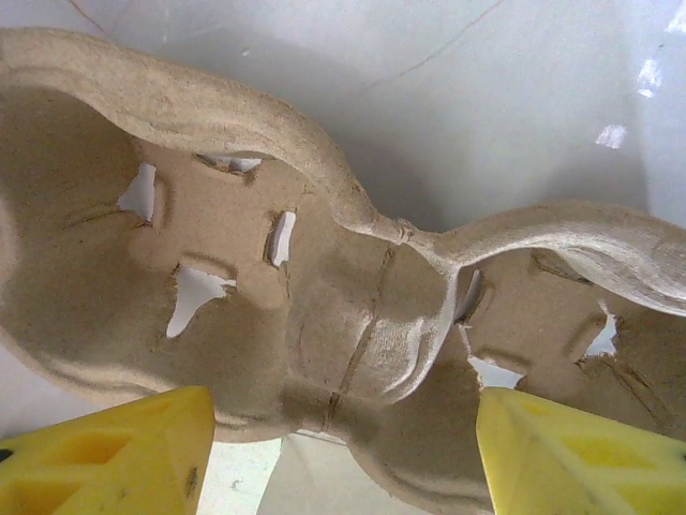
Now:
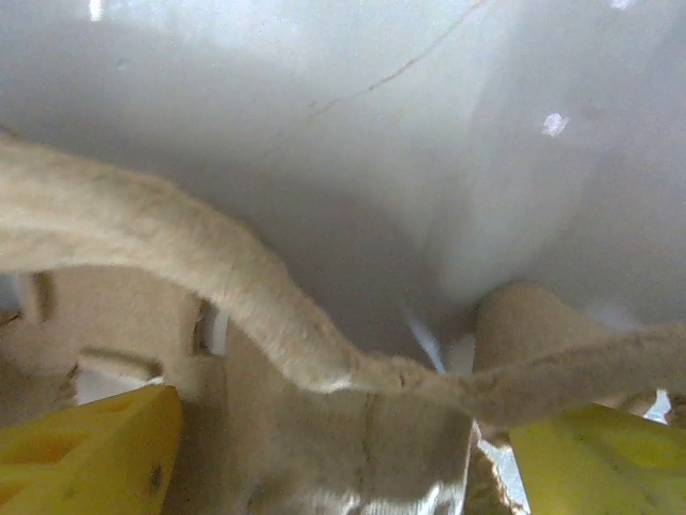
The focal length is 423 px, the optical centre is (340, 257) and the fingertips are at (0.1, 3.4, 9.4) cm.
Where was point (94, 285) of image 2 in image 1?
[200, 203]
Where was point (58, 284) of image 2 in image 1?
[176, 201]
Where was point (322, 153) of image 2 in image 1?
[366, 117]
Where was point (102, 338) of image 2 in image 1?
[199, 245]
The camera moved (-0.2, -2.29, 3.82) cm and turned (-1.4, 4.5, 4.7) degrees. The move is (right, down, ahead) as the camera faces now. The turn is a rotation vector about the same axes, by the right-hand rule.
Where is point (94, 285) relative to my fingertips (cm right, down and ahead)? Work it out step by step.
Match in image 1: (200, 203)
Lens distortion: small
Without the rotation = (200, 203) rotated by (1.4, -4.5, -4.7) degrees = (157, 204)
Disparity in y = 204 - 285 = -81 px
Pixels from centre = 204 - 257 = -53 px
Depth = (focal length * move down - pixels from centre * move ahead) / disparity = (423 * (-2.29) - (-53) * 3.82) / (-81) = (-968.67 - (-202.46)) / (-81) = -766.21 / (-81) = 9.5 cm
Right of the camera = (x - centre x) * depth / focal length = (94 - 340) * 9.5 / 423 = -5.5 cm
Down from the camera = (y - centre y) * depth / focal length = (285 - 257) * 9.5 / 423 = 0.6 cm
Offset = (right, down, depth) - fingertips = (-5.5, 0.6, 9.5) - (0.1, 3.4, 9.4) = (-5.6, -2.8, 0.1) cm
Is that point where the fingertips would close? no
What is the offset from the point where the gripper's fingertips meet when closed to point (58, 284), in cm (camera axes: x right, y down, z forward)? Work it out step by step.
Match in image 1: (176, 201)
Lens distortion: small
Without the rotation = (176, 201) rotated by (1.4, -4.5, -4.7) degrees = (131, 204)
Disparity in y = 204 - 284 = -80 px
Pixels from centre = 204 - 257 = -53 px
Depth = (focal length * move down - pixels from centre * move ahead) / disparity = (423 * (-2.29) - (-53) * 3.82) / (-80) = (-968.67 - (-202.46)) / (-80) = -766.21 / (-80) = 9.6 cm
Right of the camera = (x - centre x) * depth / focal length = (58 - 340) * 9.6 / 423 = -6.4 cm
Down from the camera = (y - centre y) * depth / focal length = (284 - 257) * 9.6 / 423 = 0.6 cm
Offset = (right, down, depth) - fingertips = (-6.4, 0.6, 9.6) - (0.1, 3.4, 9.4) = (-6.5, -2.8, 0.2) cm
Is that point where the fingertips would close? no
